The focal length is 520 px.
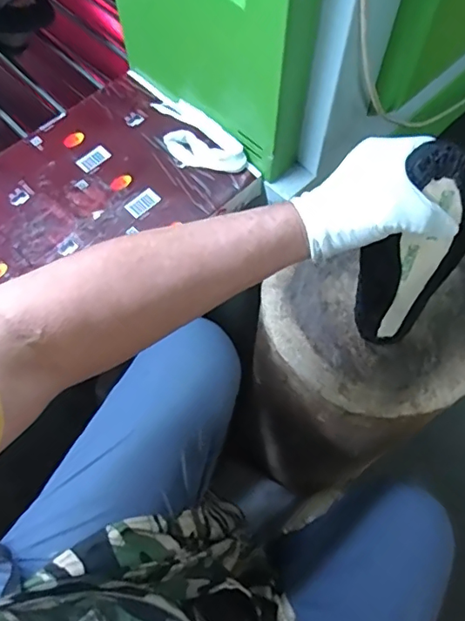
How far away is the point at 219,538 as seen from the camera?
638mm

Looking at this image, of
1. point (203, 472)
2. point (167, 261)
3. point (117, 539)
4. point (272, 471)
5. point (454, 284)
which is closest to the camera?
point (167, 261)

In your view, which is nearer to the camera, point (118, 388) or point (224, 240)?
point (224, 240)

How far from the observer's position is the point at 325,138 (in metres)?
0.591

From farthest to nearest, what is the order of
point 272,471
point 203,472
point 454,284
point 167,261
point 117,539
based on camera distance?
1. point 272,471
2. point 454,284
3. point 203,472
4. point 117,539
5. point 167,261

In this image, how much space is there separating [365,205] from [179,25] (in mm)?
384

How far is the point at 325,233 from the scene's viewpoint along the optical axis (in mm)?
415

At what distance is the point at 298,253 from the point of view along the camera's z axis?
425 millimetres

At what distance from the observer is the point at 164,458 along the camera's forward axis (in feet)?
1.788

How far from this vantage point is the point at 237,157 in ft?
2.013

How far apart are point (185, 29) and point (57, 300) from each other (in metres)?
0.454

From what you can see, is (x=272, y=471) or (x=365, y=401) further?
(x=272, y=471)

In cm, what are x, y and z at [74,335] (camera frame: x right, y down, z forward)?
(-10.3, 1.6, 34.2)

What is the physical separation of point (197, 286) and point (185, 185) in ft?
0.882

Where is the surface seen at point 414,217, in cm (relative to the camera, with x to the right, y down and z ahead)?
(13.8, -7.1, 39.7)

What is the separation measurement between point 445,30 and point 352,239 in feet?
0.954

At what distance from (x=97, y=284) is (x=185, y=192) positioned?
11.44 inches

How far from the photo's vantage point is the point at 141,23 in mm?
640

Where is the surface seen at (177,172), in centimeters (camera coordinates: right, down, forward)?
(-6.6, -16.5, 62.5)

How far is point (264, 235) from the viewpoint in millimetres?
401

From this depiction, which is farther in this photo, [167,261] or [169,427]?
[169,427]

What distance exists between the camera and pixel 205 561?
0.580 meters

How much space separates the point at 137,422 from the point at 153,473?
5.3 centimetres
